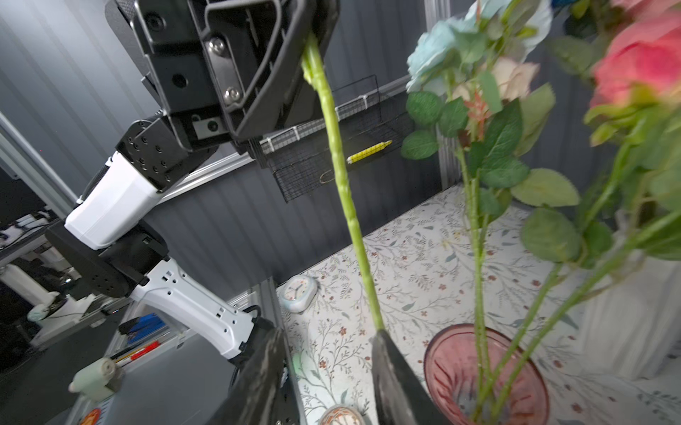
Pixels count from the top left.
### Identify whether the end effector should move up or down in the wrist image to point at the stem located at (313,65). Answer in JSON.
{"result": "up"}

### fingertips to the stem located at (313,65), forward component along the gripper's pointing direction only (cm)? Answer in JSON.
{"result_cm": 3.9}

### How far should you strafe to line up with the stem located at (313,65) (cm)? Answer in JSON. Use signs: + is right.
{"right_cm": -0.4}

